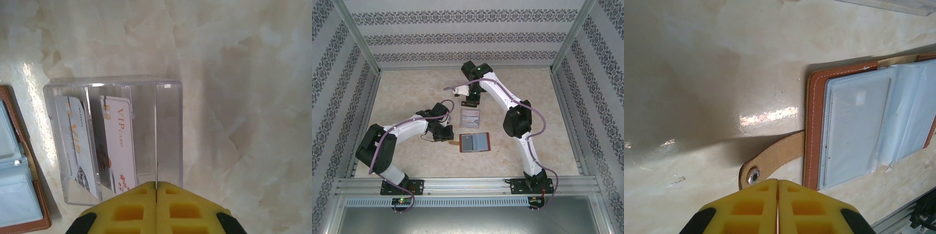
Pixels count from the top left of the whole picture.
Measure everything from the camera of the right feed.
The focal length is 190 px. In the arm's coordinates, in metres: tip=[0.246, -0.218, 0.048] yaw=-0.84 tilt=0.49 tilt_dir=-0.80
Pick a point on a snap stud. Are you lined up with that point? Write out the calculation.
Snap stud: at (754, 175)
Where the gripper would land: (759, 162)
Gap right in the image: about -0.005 m
Gap up in the image: about -0.006 m
Image right, in the arm's axes = (cos(yaw), sin(yaw)) = (cos(-0.84), sin(-0.84)) = (0.667, -0.745)
Image up, in the arm's axes = (-sin(yaw), cos(yaw)) = (0.745, 0.667)
Move = gap right * image right + gap up * image up = -0.005 * (0.667, -0.745) + (-0.006) * (0.745, 0.667) = (-0.008, 0.000) m
Target = tip + move = (0.246, -0.218) + (-0.008, 0.000) = (0.238, -0.218) m
Distance to move = sqrt((-0.008)^2 + 0.000^2) = 0.008 m
Lined up (within 0.02 m)? 0.008 < 0.02, so yes
